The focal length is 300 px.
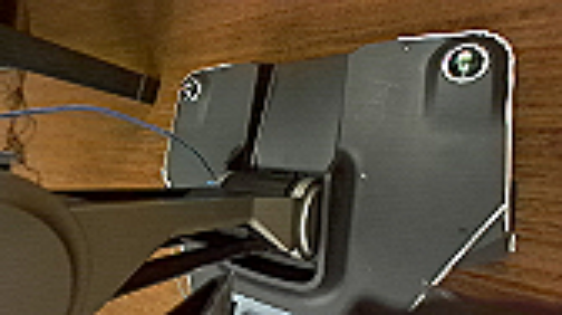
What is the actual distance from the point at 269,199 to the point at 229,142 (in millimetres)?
273

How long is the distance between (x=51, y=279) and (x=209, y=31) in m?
0.906

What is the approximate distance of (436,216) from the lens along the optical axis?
41.2cm

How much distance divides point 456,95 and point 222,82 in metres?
0.453

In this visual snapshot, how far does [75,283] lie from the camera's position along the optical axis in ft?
0.542

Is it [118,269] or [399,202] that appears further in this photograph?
[399,202]

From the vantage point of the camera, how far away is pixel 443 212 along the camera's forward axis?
40.9cm

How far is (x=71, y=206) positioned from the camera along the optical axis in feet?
0.589

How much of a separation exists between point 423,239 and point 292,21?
0.579m

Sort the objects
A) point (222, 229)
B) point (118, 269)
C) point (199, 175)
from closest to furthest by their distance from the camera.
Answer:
point (118, 269)
point (222, 229)
point (199, 175)

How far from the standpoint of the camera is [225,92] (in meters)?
0.655

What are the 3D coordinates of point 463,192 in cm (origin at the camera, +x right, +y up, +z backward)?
(24.4, -4.7, -40.2)

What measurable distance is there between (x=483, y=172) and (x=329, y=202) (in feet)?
0.676

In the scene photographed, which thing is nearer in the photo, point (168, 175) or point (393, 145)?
point (393, 145)

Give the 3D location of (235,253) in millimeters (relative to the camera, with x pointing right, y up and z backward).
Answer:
(-54, -116, -366)

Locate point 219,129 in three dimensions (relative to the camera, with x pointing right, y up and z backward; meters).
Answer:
(-0.130, 0.061, -0.644)

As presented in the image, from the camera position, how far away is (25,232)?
144 mm

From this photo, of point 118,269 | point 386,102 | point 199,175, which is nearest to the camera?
point 118,269

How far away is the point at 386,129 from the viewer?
465 mm

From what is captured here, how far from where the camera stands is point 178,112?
0.711 meters

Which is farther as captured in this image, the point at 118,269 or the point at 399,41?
the point at 399,41

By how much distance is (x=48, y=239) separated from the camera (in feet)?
0.497

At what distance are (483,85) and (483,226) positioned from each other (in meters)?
0.189
